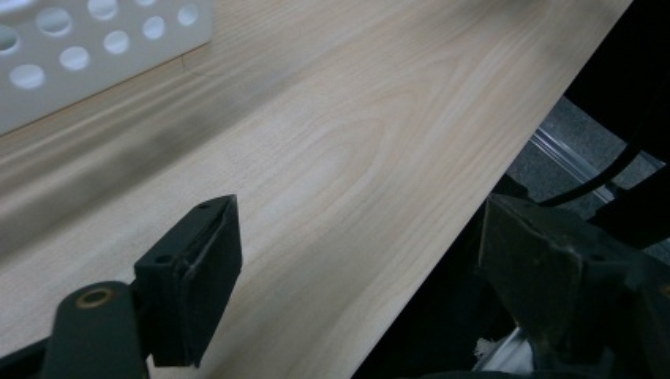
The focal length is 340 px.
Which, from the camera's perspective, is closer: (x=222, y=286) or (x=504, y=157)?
(x=222, y=286)

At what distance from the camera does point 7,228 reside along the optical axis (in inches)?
4.35

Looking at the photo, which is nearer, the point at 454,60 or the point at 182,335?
the point at 182,335

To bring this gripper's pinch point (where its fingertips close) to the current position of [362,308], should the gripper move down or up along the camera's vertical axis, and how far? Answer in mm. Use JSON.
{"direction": "down", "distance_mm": 37}

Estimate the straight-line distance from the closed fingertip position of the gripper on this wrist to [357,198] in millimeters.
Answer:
35

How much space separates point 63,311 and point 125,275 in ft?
0.206

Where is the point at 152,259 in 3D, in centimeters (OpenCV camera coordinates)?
(-3.4, 1.3, 6.4)

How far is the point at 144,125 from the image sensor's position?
0.451 ft

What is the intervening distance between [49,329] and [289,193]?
88 millimetres

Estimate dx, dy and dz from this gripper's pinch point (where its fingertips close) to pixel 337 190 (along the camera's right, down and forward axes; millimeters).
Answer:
(-9, -7, 34)

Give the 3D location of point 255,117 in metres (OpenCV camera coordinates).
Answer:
(-0.036, -0.032, 0.153)

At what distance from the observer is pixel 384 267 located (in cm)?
13.9

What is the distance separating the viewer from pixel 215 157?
0.140 m

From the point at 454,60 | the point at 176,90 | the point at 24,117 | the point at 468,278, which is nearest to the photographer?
the point at 24,117

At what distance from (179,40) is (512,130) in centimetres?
17.6

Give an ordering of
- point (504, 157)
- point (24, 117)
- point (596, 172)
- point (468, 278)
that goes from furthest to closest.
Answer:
point (596, 172)
point (468, 278)
point (504, 157)
point (24, 117)

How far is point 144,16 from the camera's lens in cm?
12.5

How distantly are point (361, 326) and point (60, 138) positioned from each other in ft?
0.433

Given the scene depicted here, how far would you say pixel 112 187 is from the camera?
0.124 m

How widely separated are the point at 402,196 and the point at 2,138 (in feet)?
0.505

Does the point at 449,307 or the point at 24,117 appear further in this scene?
the point at 449,307

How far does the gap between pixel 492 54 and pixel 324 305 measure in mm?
189

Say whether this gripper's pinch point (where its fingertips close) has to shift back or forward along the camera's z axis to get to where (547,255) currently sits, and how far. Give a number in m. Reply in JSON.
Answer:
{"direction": "back", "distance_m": 0.043}

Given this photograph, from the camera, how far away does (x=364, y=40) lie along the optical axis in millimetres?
192

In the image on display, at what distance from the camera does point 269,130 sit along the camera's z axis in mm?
152

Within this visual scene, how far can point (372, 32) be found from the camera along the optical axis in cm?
19.6

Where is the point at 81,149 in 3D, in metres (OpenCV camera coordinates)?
(-0.095, -0.015, 0.127)
